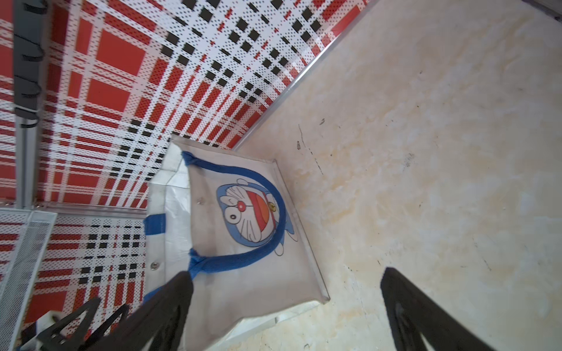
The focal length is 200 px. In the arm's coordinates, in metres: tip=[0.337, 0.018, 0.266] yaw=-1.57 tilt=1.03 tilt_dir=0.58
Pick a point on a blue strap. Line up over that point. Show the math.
Blue strap: pixel (219, 263)
Spot straight below the gripper: (407, 262)
Offset right in the picture ≈ -0.152 m
Offset up in the picture ≈ 0.000 m
Picture right, in the arm's axes = (cos(yaw), sin(yaw)) = (cos(-1.57), sin(-1.57)) = (0.001, -1.000)
Picture up, in the arm's axes = (-sin(yaw), cos(yaw)) = (1.000, 0.001)
Move = offset right × picture right + offset up × picture up = -0.152 × (0.001, -1.000) + 0.000 × (1.000, 0.001) = (0.000, 0.152) m
New position = tip + move = (0.337, 0.018) + (0.000, 0.152) = (0.337, 0.170) m
Distance to move = √(0.000² + 0.152²) = 0.152 m
Already lined up (within 0.02 m)? 0.152 ≥ 0.02, so no
